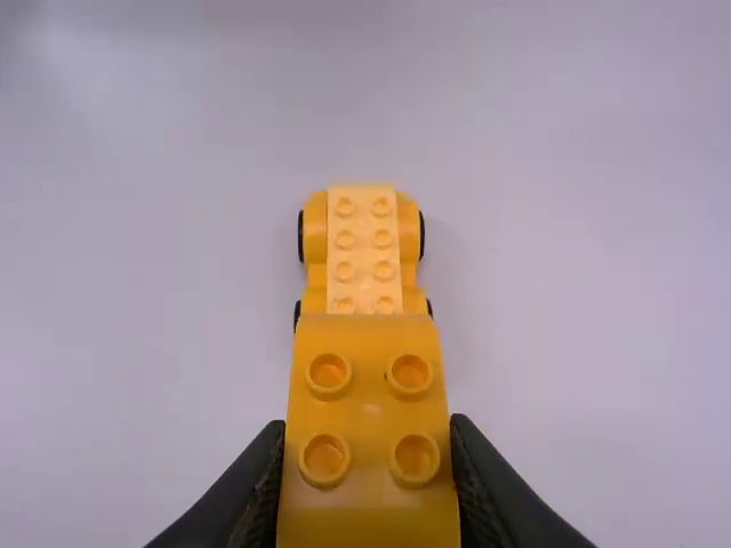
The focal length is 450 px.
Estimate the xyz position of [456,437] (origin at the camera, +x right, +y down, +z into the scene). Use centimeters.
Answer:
(1.7, 3.0, 8.5)

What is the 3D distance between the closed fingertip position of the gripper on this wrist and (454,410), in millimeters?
123

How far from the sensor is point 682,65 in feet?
1.002

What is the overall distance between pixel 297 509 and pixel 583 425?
175 millimetres

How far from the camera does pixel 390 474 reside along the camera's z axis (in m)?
0.080

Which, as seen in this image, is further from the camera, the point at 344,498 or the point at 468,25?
the point at 468,25

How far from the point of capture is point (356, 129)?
0.887 ft

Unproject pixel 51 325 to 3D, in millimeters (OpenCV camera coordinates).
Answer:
(-154, 23, 216)

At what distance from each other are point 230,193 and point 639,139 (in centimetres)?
25.1

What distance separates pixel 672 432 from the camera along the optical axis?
0.209 m

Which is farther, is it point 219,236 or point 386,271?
point 219,236

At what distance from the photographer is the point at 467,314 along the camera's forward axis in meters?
0.227

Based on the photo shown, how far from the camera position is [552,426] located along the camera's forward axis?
20.7cm

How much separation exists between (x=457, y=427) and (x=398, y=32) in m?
0.295

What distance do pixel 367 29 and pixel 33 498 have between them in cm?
32.1

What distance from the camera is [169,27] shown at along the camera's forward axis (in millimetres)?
298

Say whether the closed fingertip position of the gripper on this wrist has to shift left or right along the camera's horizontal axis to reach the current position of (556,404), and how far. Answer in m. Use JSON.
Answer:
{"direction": "right", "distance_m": 0.089}

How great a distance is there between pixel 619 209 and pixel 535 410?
131 millimetres

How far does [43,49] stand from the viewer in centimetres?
28.6

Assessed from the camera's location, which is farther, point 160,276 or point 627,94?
point 627,94

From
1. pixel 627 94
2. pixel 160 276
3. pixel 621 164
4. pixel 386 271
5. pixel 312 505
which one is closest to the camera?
pixel 312 505

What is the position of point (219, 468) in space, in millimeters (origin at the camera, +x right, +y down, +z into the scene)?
(-64, 83, 195)

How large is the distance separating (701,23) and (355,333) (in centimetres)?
38.9

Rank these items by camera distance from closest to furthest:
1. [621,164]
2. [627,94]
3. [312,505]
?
1. [312,505]
2. [621,164]
3. [627,94]

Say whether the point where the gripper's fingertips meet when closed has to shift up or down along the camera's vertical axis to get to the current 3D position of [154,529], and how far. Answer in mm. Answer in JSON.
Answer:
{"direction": "down", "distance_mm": 69}

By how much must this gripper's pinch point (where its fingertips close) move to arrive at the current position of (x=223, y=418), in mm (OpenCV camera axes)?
(-66, 28, 108)

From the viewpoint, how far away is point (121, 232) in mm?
237
